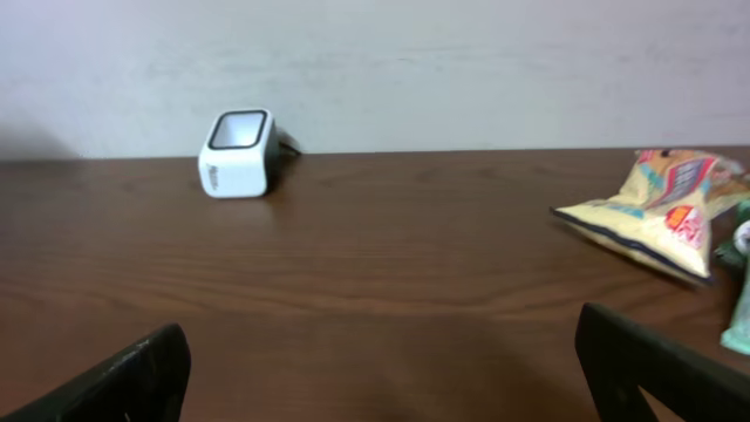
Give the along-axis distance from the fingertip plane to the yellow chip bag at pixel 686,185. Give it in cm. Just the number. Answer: 26.7
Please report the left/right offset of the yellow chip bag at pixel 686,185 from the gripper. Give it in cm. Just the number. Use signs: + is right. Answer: +29.8
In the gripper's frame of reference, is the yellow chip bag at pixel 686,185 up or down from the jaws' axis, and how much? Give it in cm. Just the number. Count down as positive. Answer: +5.7
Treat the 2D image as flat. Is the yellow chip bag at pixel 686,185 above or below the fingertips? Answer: above
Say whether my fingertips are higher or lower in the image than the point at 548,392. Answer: higher
